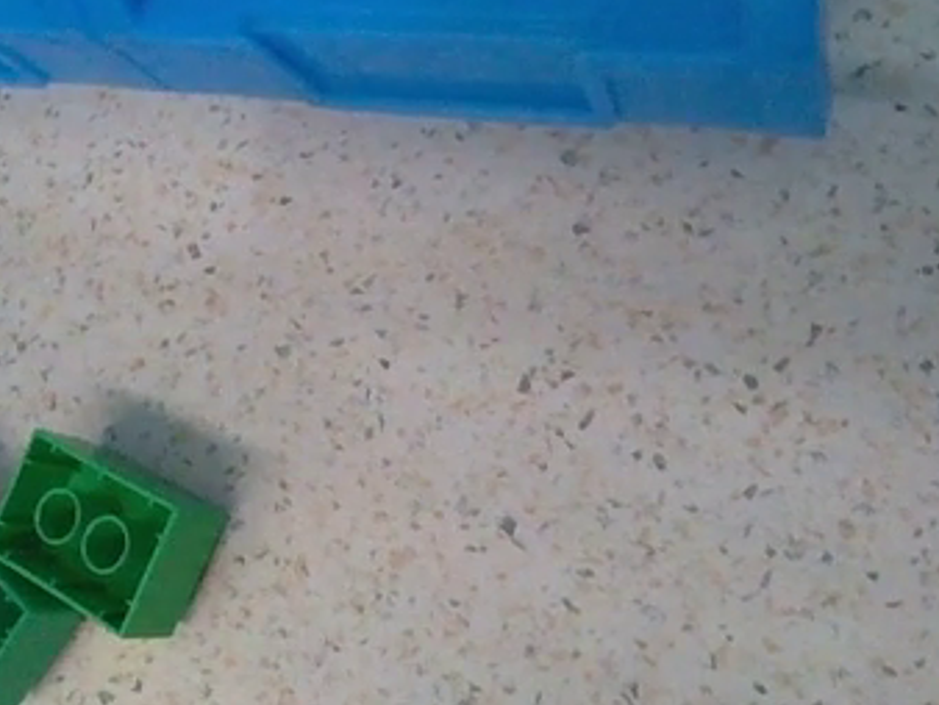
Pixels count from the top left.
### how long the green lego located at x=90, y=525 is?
Lengthwise, the green lego located at x=90, y=525 comes in at around 5.3 cm.

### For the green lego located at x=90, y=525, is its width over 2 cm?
yes

